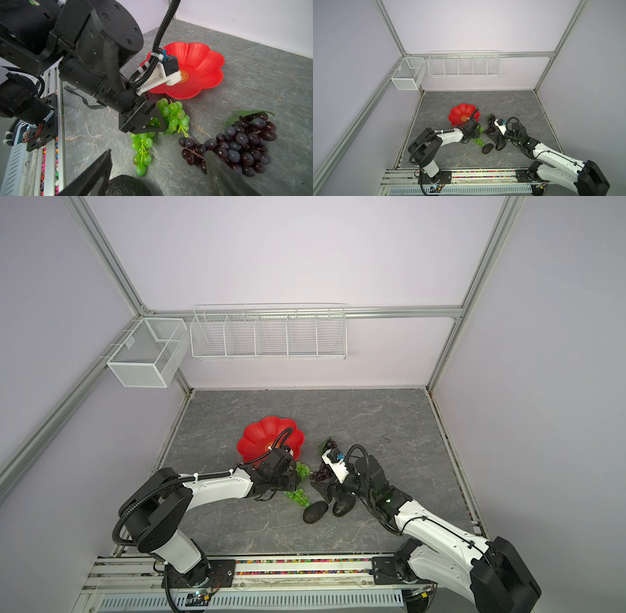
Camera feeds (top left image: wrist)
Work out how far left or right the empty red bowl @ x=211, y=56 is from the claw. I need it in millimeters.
172 millimeters right
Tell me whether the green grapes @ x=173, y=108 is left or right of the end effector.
Right
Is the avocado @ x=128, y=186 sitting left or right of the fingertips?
Left
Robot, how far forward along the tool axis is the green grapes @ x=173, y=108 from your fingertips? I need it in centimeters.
13.2 centimeters
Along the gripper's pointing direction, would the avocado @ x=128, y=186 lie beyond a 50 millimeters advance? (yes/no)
No
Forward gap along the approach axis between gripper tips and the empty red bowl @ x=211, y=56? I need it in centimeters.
29.4 centimeters
